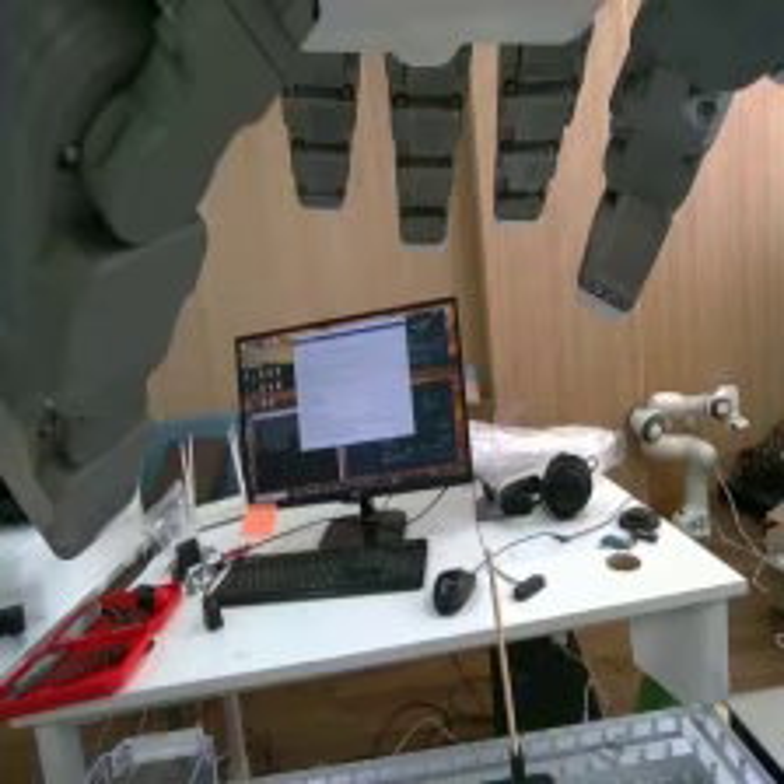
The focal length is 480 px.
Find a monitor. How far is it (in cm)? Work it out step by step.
Pixel: (355, 404)
Edges: (243, 436), (462, 416)
Size in the image = √((462 − 243)² + (436 − 416)²) = 220 px
True size ≈ 52.3 cm
Distance from the camera = focal length × true size / size in the image = 480 × 52.3 / 220 = 114.1 cm
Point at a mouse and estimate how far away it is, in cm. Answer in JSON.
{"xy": [453, 593], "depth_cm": 80.7}
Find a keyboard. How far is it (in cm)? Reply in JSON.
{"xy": [323, 572], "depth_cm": 97.5}
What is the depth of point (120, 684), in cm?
75.9
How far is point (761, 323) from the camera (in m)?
2.72
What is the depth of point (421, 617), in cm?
81.0
